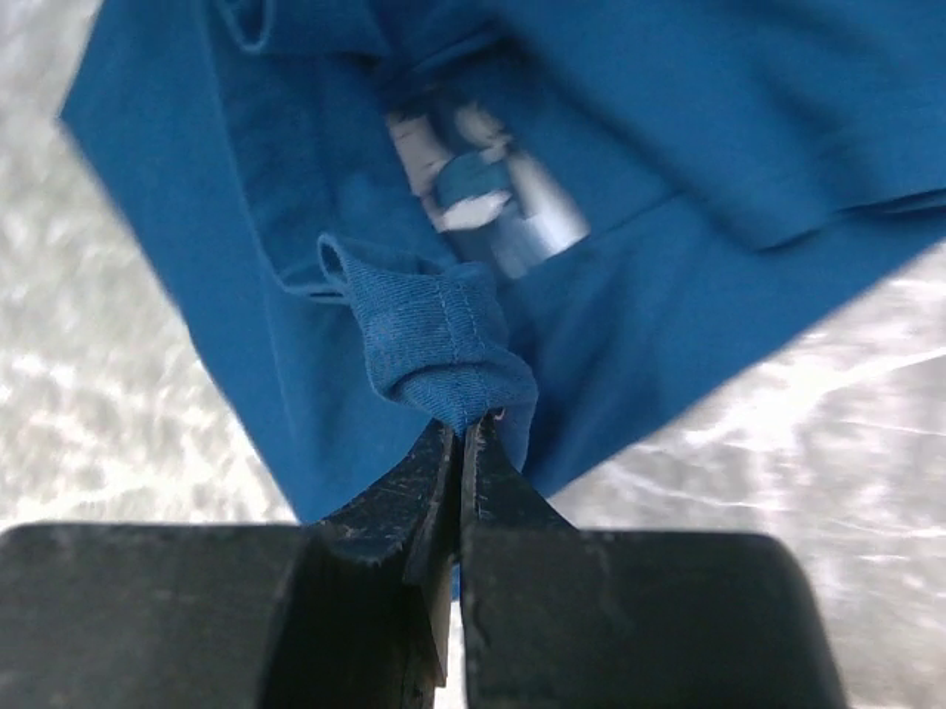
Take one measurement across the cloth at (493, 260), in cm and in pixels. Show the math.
Physical size ≈ 28.8 cm
Edges: (151, 260), (906, 260)
Size in pixels = 906 − 151 = 755 px
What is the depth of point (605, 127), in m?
0.204
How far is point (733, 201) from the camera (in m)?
0.195
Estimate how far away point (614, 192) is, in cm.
20.9
